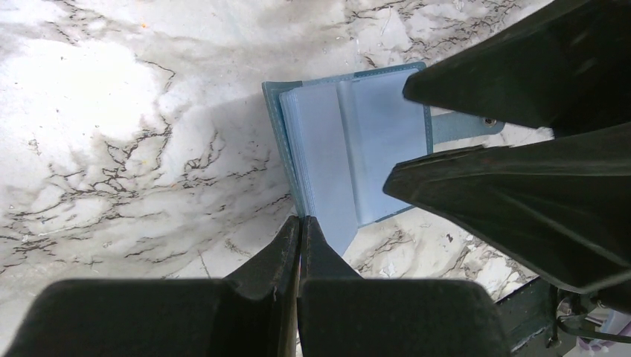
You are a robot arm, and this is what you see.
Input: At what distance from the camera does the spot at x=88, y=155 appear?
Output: 6.0 inches.
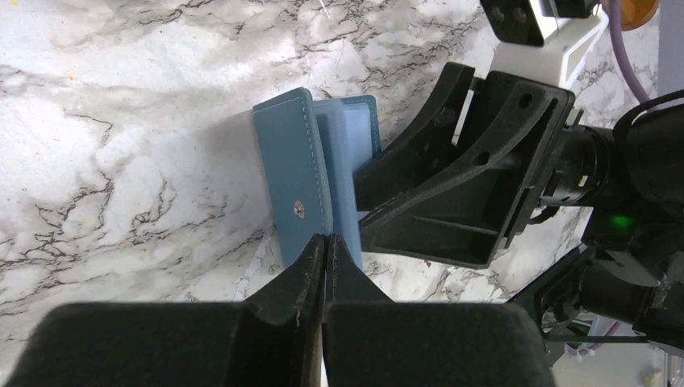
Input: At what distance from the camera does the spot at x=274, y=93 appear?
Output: 8.1 inches.
